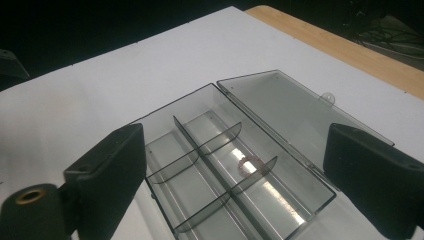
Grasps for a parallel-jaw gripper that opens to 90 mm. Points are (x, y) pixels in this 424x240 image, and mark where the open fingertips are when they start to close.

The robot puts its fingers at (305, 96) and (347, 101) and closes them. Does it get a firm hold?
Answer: Yes

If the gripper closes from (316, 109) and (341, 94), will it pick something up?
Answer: Yes

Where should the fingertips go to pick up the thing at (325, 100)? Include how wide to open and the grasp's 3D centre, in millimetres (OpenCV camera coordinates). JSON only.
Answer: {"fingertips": [[319, 106], [336, 95]], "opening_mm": 36, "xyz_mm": [162, -26, 301]}

